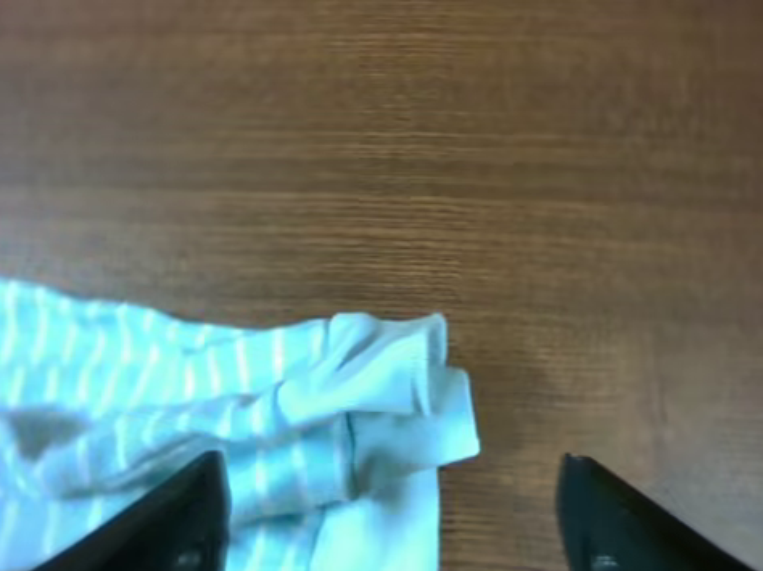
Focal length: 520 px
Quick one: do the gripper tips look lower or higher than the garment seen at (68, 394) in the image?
lower
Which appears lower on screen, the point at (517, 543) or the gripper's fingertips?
the point at (517, 543)
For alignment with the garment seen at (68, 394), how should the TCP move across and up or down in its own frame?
10.4 centimetres to the left and 2.5 centimetres down
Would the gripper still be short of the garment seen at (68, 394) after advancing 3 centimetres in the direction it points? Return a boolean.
true
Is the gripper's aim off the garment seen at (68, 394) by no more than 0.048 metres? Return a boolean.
false
